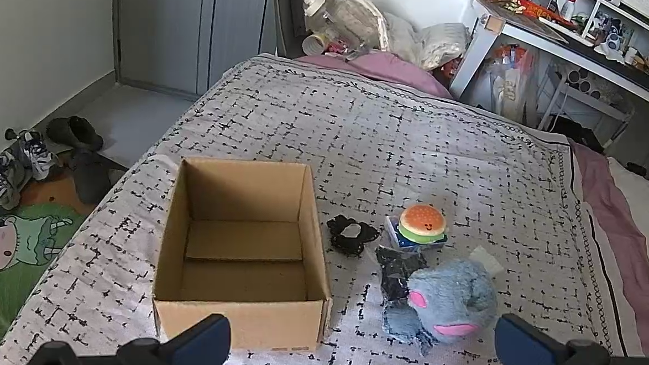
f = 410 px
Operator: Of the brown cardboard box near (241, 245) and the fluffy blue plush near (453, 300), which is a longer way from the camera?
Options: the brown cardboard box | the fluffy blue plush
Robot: the brown cardboard box
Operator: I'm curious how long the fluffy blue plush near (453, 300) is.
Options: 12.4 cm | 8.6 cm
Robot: 12.4 cm
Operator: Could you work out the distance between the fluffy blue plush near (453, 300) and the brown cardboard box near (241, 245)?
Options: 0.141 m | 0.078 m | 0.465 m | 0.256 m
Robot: 0.256 m
